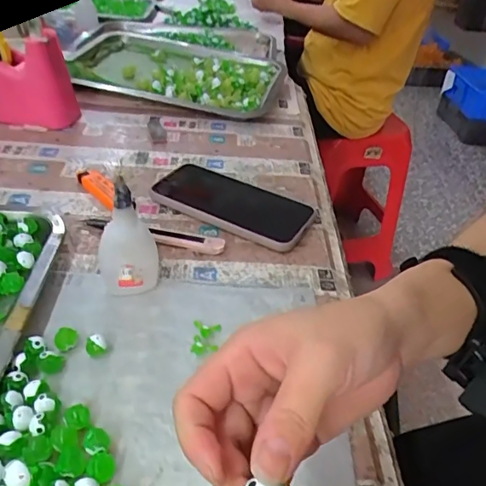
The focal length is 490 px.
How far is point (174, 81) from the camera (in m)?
0.692
